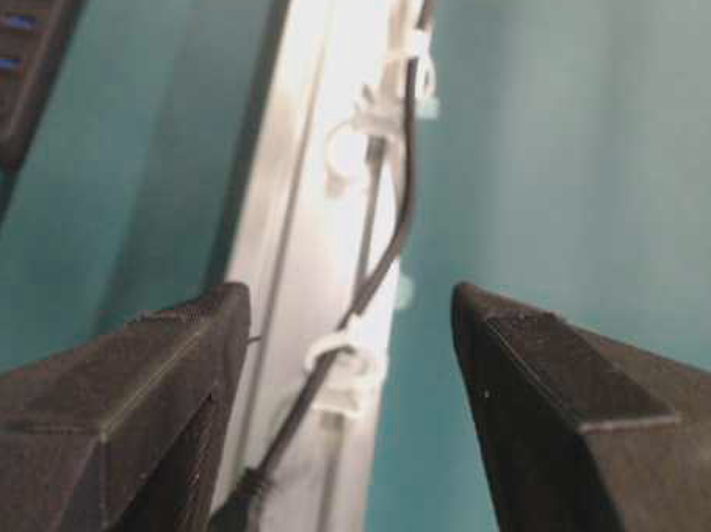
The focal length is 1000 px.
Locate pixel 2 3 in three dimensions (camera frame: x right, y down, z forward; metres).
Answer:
(-0.142, -0.105, 0.402)

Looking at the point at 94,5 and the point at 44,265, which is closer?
the point at 44,265

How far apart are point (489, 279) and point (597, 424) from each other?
0.310 meters

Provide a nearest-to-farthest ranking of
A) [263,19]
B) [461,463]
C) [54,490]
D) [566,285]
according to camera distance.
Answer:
1. [54,490]
2. [461,463]
3. [566,285]
4. [263,19]

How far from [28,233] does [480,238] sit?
0.568 feet

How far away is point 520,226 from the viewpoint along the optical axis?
0.406 metres

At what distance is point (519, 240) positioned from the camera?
0.403 metres

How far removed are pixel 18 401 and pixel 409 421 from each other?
27.4 cm

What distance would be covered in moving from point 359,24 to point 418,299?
0.400ft

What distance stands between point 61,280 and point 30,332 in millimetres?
23

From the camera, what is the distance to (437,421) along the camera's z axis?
1.180 feet

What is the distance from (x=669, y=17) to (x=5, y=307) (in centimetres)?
32.9

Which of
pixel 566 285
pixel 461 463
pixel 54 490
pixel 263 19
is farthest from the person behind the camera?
pixel 263 19

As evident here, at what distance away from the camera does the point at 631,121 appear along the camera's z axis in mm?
441

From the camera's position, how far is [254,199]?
0.364m

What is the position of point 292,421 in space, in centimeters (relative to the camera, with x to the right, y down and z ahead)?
(-2.1, 5.1, 32.6)

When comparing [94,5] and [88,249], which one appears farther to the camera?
[94,5]

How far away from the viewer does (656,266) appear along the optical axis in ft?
1.330

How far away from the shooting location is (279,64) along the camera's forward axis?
397 mm

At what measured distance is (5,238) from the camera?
36.7cm

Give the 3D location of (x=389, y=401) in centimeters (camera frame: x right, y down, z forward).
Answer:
(1.2, 4.9, 36.0)

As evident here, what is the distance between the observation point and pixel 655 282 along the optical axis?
0.402 meters

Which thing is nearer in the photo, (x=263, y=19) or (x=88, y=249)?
(x=88, y=249)
